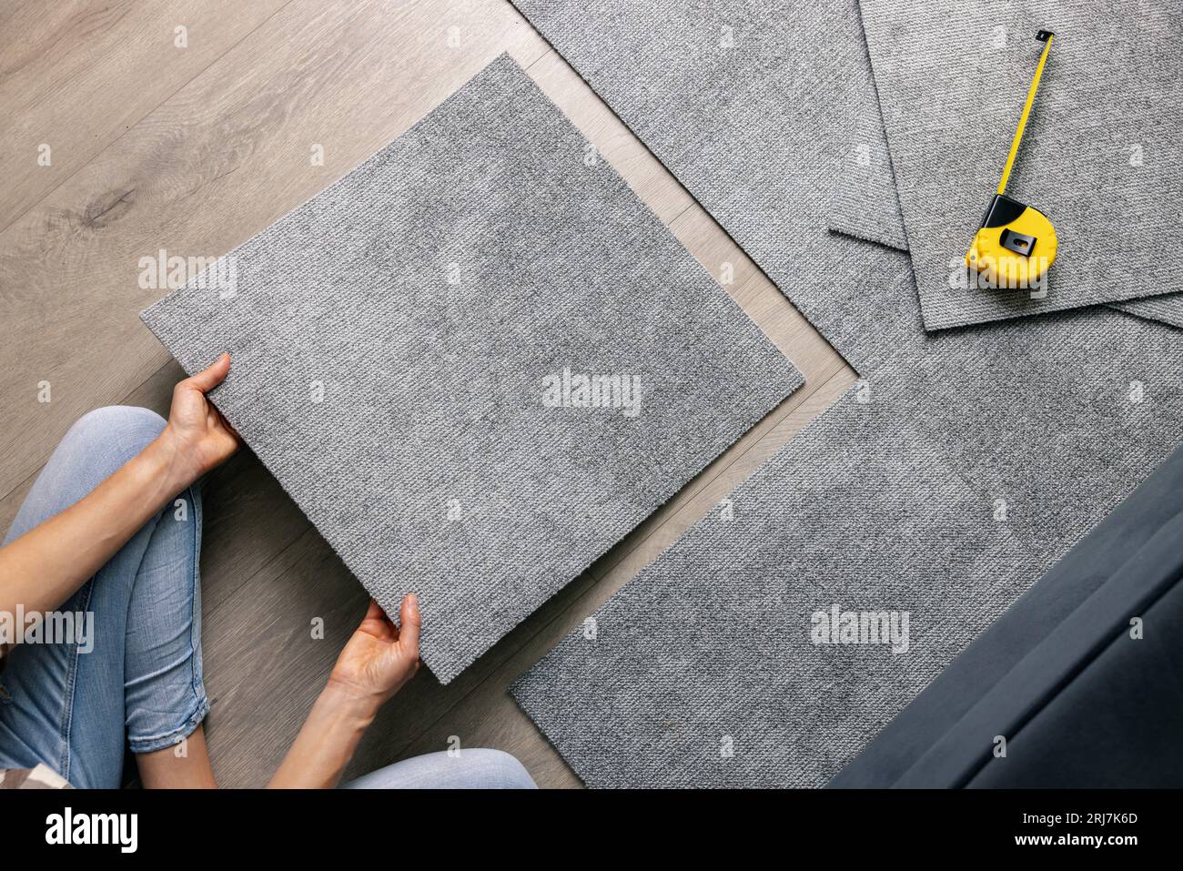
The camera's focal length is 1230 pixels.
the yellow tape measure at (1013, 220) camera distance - 95.2 cm
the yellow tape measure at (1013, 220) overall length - 20.0 cm
